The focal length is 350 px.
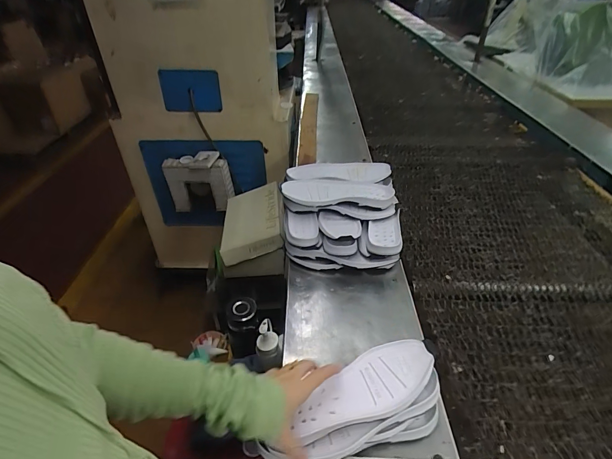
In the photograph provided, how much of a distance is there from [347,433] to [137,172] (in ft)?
4.267

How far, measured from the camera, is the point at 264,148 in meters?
1.326

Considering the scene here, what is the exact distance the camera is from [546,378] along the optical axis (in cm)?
63.1

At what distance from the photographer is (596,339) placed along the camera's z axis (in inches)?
27.28

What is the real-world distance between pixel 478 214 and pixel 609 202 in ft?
1.406

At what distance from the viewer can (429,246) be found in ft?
2.964

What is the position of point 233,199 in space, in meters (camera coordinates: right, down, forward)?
(-0.270, -0.112, 1.313)

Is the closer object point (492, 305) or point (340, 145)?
point (492, 305)

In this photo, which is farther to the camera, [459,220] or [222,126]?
[222,126]

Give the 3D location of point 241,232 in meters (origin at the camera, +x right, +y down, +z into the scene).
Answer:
(-0.210, 0.010, 1.147)

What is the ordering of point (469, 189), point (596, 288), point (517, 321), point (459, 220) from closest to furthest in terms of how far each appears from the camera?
point (517, 321), point (596, 288), point (459, 220), point (469, 189)

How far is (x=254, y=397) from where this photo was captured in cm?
38.4

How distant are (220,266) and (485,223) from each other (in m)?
0.820

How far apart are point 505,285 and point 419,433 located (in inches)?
17.44

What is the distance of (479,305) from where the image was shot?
75.8 centimetres

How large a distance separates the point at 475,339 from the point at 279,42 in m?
1.241

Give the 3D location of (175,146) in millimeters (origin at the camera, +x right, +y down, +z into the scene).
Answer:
(-483, -309, 1302)

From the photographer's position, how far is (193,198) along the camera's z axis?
1.443 metres

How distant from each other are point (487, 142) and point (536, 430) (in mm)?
1200

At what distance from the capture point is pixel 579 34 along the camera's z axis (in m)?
1.787

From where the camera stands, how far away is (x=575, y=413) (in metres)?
0.582

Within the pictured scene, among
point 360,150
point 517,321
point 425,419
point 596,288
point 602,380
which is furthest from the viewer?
point 360,150

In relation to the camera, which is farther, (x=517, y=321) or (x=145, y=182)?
(x=145, y=182)
